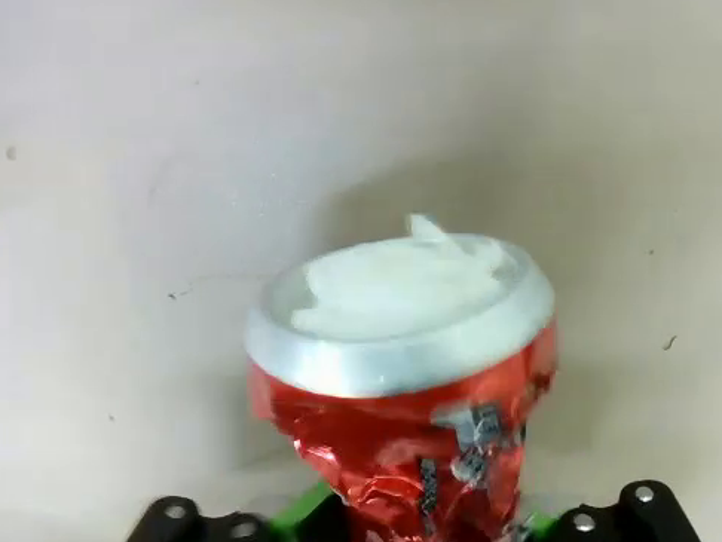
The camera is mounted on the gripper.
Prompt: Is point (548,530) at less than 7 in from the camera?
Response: Yes

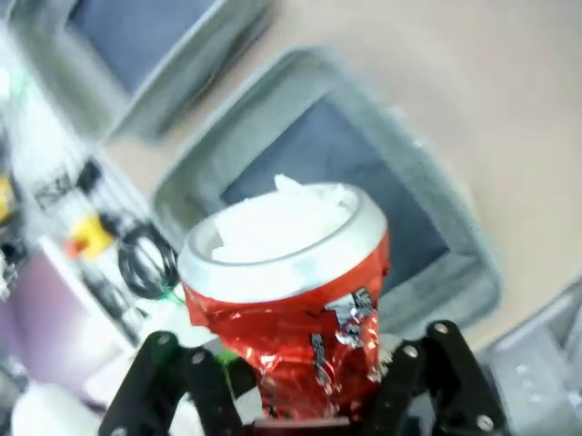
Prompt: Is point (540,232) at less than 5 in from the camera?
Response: No

